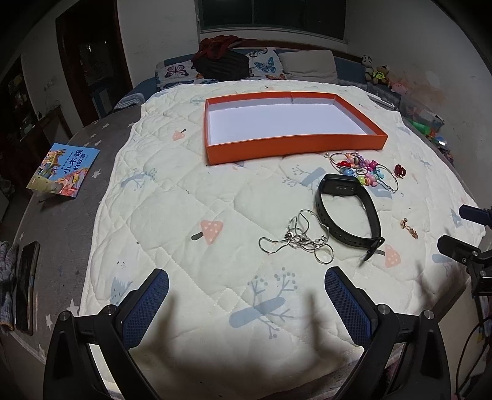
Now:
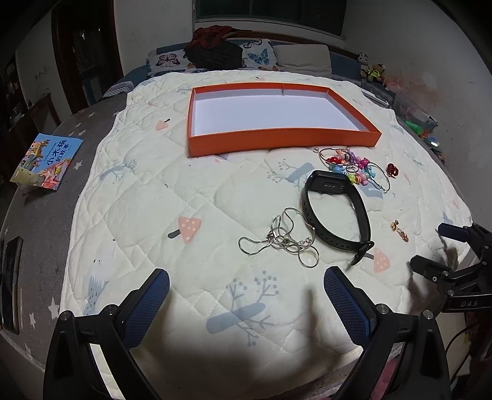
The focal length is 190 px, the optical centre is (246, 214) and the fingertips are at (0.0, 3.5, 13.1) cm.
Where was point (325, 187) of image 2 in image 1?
[337, 189]
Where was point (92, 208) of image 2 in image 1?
[114, 213]
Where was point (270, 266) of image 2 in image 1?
[288, 263]
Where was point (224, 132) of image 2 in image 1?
[240, 141]
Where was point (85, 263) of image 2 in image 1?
[108, 265]
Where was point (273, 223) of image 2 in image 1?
[290, 224]
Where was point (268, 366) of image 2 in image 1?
[288, 358]
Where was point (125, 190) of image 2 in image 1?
[147, 196]
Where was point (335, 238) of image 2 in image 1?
[348, 236]
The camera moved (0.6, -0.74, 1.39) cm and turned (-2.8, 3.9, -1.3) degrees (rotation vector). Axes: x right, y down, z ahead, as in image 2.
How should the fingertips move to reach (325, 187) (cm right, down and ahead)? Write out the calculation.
In image 1: (337, 189)
Lens distortion: small
With the camera's turn undone = (337, 189) rotated by (2.8, -3.9, 1.3) degrees = (323, 182)
Parallax in y = 182 − 187 = -5 px, too small to triangulate
Estimated depth ≈ 21.6 cm
Right of the camera ≈ 9.7 cm
Down from the camera ≈ -3.4 cm
Offset = (right, down, depth) − fingertips = (9.7, -3.4, 21.6) − (0.0, 3.5, 13.1) = (9.7, -6.9, 8.5) cm
Between the fingers? no
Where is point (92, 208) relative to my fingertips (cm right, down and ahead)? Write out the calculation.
In image 1: (114, 213)
Lens distortion: too large to triangulate
Estimated depth ≈ 18.9 cm
Right of the camera ≈ -20.3 cm
Down from the camera ≈ -0.9 cm
Offset = (right, down, depth) − fingertips = (-20.3, -0.9, 18.9) − (0.0, 3.5, 13.1) = (-20.3, -4.4, 5.8) cm
Between the fingers? no
